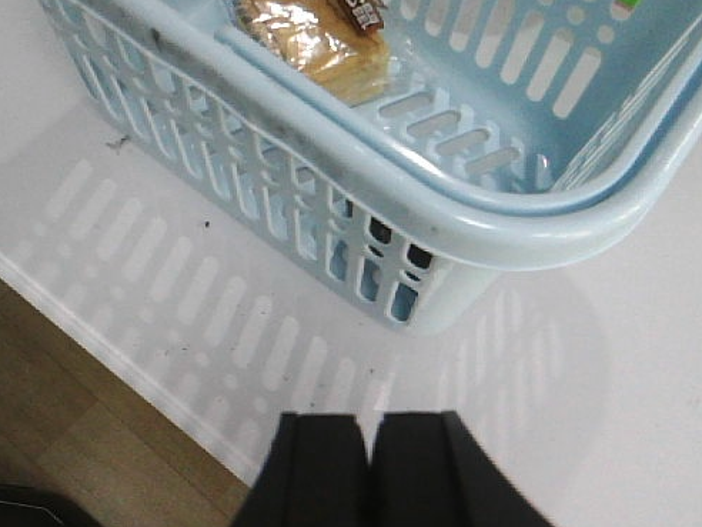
How far into the scene is point 258,326, counting from the camera, in centimetres? No need to be exact. -> 38
How far into the scene is point 655,440, counting from the camera, in centimetres? No need to be exact. -> 38
How far into the scene is point 256,367, counting from the camera, in centimetres? No need to be exact. -> 37
